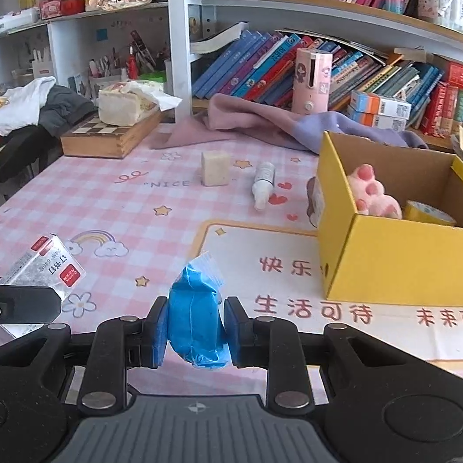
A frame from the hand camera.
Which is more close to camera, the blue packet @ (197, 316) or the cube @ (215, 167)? blue packet
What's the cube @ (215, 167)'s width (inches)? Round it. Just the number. 2
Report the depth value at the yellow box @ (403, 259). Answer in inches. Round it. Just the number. 11
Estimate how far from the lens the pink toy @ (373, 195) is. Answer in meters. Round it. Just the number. 0.39
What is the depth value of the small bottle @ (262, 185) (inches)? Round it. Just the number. 19
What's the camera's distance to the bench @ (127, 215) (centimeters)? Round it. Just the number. 48
